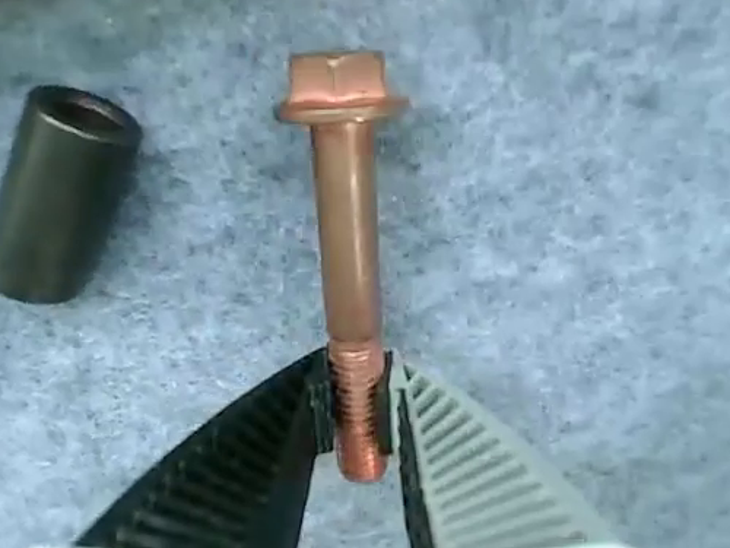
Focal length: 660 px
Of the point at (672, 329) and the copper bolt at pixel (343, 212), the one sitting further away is the point at (672, 329).
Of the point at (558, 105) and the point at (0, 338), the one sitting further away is the point at (0, 338).
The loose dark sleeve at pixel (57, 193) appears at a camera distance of 104 mm.
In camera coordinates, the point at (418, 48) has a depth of 106 mm.
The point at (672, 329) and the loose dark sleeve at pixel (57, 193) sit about 111 mm from each other.
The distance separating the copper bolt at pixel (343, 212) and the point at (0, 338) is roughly 79 mm.
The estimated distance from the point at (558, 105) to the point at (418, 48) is 25 mm.
